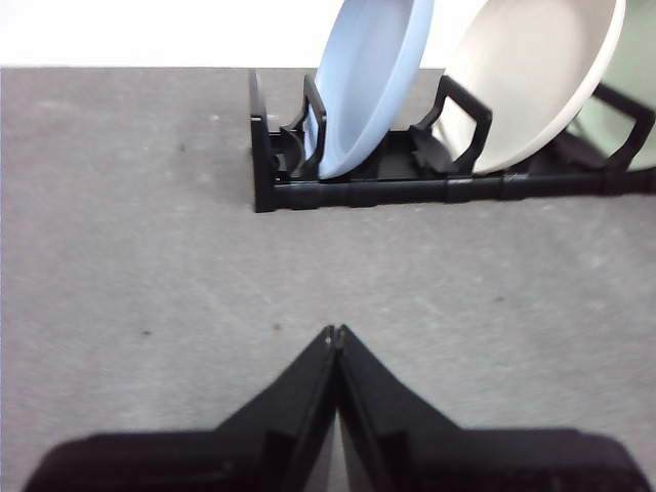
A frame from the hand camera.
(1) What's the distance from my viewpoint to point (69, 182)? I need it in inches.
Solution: 15.5 in
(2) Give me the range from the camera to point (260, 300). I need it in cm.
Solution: 29.5 cm
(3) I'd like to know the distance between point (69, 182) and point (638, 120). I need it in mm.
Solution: 495 mm
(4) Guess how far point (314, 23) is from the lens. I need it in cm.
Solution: 68.3 cm
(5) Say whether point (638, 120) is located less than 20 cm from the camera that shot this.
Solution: nope
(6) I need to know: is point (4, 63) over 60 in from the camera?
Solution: nope
